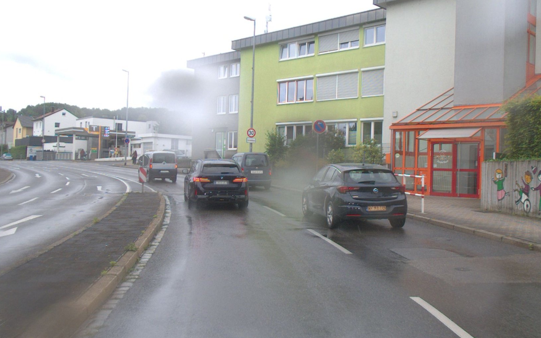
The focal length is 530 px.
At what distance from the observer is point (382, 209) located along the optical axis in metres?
11.4

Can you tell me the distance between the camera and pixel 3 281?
6.04 m

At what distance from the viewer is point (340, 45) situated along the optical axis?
123ft

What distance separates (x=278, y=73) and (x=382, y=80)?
965 centimetres

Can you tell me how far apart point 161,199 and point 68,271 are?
1141 cm

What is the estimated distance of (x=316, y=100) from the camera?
38.7 m

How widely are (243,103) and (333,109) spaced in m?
9.60

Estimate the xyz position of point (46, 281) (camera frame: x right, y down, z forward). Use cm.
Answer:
(-254, 122, 610)

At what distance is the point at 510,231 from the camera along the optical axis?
420 inches

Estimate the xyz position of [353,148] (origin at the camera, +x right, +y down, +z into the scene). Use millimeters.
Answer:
(5276, -1237, 33683)

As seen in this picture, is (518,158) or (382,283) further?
(518,158)

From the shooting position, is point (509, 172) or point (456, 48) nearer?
point (509, 172)

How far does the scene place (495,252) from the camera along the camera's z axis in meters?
9.04

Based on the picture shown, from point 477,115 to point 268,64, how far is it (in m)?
23.2

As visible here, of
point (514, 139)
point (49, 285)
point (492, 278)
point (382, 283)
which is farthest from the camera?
point (514, 139)

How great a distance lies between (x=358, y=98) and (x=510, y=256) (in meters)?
28.1

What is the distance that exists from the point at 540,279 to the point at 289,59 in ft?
115

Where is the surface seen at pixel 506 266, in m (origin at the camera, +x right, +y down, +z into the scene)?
(3.40, 1.34, 7.67)

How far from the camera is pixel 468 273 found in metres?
7.35

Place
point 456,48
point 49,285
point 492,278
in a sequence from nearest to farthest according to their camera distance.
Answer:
point 49,285
point 492,278
point 456,48

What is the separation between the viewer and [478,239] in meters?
10.4

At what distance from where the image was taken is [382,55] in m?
34.8

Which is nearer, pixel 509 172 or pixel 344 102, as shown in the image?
pixel 509 172
